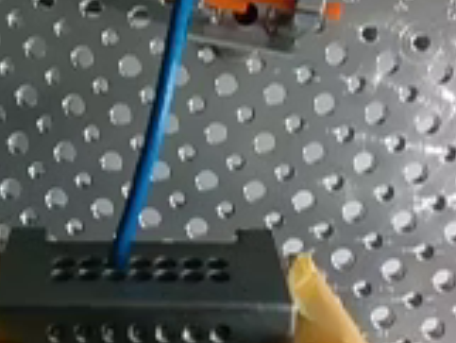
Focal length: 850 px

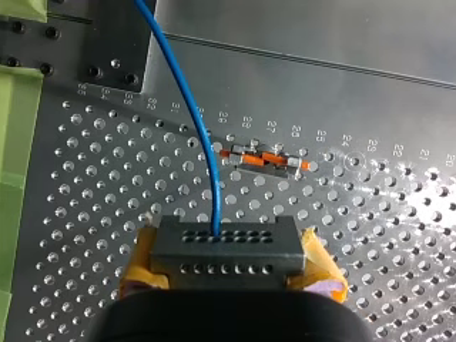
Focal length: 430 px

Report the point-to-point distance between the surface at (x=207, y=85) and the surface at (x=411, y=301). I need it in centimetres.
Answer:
23.9 centimetres
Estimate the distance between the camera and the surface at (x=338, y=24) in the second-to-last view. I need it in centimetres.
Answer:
34.3 centimetres
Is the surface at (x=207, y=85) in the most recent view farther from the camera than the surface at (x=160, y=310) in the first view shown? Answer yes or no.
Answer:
yes
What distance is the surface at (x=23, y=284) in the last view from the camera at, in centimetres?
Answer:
36.9 centimetres
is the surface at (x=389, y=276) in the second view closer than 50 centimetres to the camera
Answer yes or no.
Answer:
yes
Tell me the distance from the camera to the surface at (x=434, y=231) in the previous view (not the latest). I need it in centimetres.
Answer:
35.4 centimetres
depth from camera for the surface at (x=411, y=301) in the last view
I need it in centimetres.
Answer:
34.4 centimetres
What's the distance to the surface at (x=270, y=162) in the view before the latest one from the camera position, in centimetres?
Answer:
34.9 centimetres
